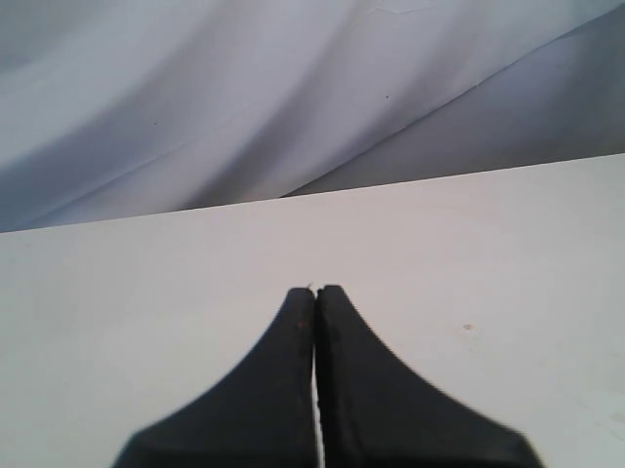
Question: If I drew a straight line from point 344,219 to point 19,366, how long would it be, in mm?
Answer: 327 mm

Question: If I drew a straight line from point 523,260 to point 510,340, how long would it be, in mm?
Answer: 107 mm

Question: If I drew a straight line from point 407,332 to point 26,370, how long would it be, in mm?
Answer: 296 mm

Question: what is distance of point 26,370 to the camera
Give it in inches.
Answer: 14.7 in

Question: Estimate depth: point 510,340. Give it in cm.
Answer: 36.7 cm

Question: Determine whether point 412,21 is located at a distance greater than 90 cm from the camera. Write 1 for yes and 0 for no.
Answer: 0

